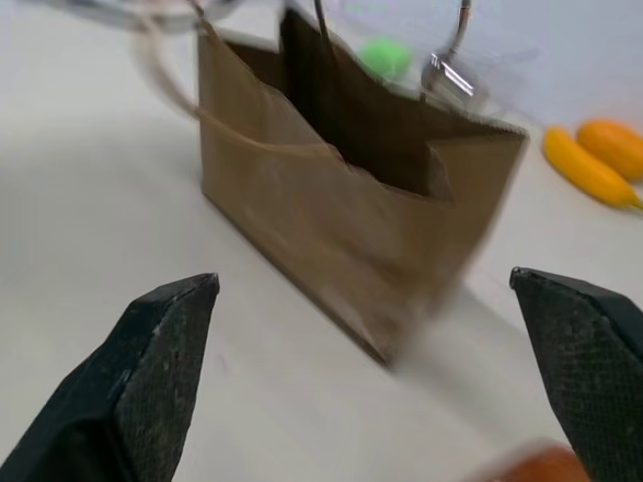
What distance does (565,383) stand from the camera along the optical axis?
0.079 metres

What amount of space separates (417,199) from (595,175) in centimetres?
43.2

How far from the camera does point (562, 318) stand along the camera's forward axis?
0.266 feet

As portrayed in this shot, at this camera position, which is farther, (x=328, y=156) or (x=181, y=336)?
(x=328, y=156)

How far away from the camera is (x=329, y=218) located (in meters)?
0.254

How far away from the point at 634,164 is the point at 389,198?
52.1cm

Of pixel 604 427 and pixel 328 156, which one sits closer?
pixel 604 427

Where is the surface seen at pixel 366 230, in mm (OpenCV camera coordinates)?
(24, -6, 236)

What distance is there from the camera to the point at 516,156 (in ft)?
0.677

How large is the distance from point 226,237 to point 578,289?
28.9 cm

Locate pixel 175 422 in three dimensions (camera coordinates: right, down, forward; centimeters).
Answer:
(-2.5, 3.2, 7.5)

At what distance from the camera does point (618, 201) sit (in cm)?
50.9

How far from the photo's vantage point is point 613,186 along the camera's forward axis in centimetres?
51.1

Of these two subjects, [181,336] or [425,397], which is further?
[425,397]

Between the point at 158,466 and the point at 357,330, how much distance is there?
0.736 ft

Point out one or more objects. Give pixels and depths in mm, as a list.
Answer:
- bag (337, 218): 248 mm

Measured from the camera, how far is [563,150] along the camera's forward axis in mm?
569

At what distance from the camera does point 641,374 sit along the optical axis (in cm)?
6.1
